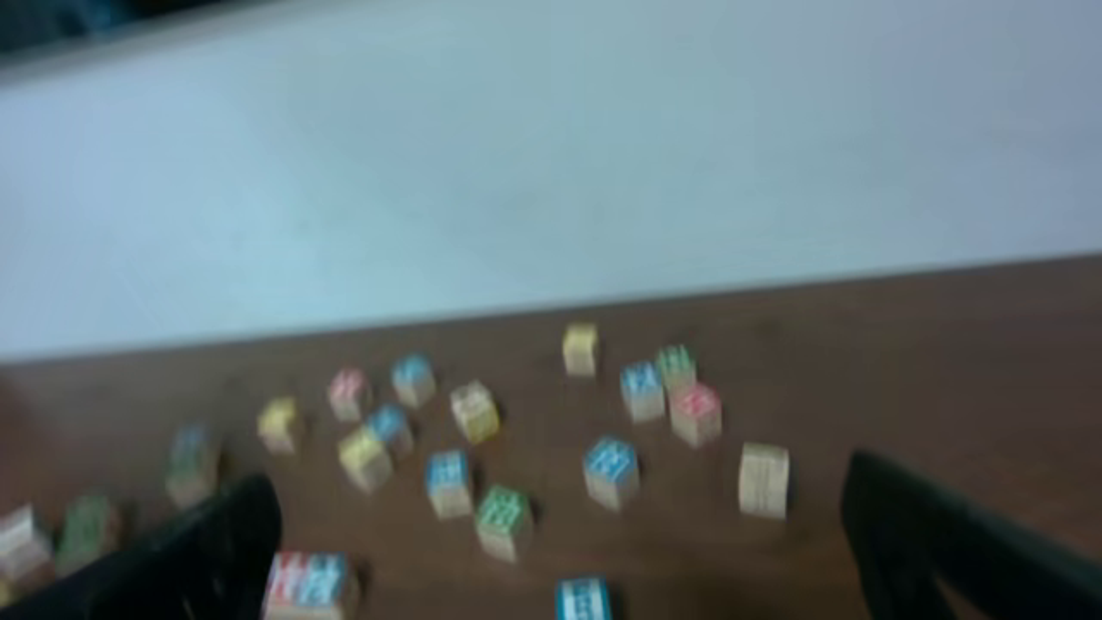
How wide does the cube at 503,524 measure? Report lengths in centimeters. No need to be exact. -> Around 4cm, I'd say.
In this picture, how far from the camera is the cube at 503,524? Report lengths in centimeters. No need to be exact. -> The cube at 503,524 sits about 39cm away.
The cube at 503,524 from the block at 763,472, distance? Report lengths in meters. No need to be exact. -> About 0.18m apart.
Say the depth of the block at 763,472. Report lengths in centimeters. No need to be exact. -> Roughly 38cm.
